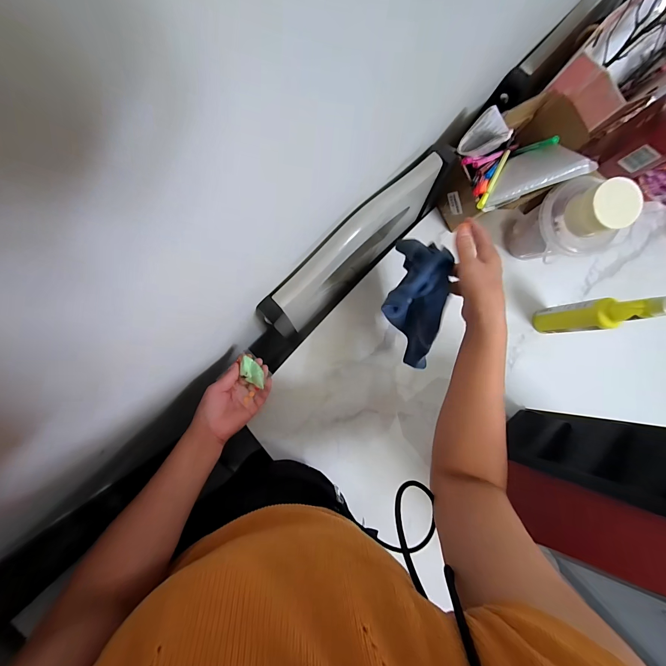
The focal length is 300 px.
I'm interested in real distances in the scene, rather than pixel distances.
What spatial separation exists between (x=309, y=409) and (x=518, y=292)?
0.51 metres

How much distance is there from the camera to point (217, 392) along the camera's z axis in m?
0.45

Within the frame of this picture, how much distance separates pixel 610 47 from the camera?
0.47 m

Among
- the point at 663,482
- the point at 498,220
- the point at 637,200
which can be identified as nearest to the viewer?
the point at 663,482

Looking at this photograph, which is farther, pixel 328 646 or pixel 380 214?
pixel 380 214

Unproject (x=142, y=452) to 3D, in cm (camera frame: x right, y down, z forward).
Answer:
(-41.7, 26.2, 66.7)

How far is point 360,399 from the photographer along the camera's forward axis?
0.57 meters

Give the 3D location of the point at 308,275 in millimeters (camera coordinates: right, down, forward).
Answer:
(-35, -81, 432)

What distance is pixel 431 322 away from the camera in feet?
1.37

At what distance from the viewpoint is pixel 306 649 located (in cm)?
19.1

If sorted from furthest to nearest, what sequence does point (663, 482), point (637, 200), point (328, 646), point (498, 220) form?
point (498, 220) > point (637, 200) > point (663, 482) > point (328, 646)

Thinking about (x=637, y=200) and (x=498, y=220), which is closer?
(x=637, y=200)

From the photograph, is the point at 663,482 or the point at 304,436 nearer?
the point at 663,482

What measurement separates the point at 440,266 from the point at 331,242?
14.9 centimetres

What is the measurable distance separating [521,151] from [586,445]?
19.31 inches

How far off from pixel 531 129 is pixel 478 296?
0.41 meters

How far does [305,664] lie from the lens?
183 mm

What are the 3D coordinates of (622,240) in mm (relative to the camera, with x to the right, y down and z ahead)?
(626, -201, 659)

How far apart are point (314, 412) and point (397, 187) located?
0.40 m

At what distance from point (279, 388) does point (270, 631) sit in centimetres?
37.0

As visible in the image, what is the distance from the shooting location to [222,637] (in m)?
0.20

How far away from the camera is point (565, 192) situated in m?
0.47

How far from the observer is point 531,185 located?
1.508 feet
